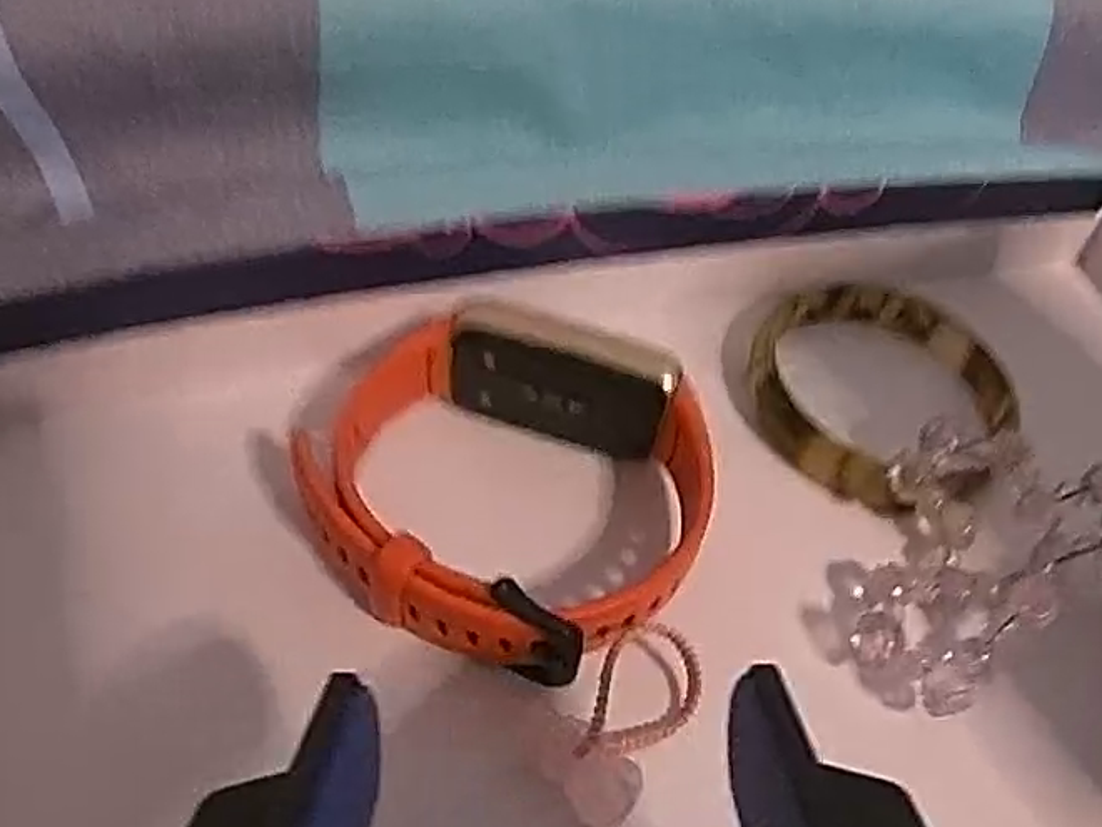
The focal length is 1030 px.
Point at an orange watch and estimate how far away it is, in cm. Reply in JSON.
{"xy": [610, 395], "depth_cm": 18.5}
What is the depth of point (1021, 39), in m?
0.32
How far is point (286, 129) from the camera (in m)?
0.26
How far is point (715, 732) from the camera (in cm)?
16.2
